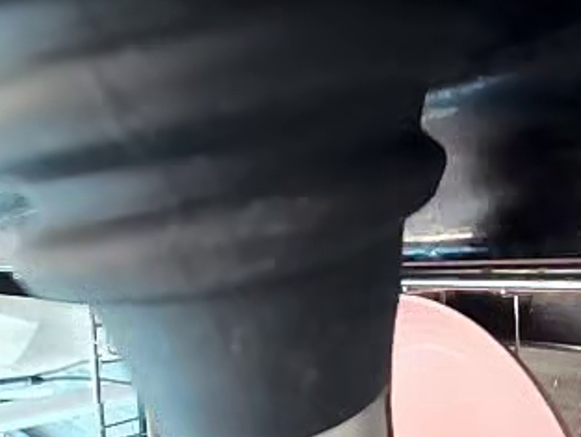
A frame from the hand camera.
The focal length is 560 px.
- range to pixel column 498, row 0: 73 millimeters
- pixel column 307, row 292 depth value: 67 millimeters
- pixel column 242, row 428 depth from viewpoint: 73 millimeters
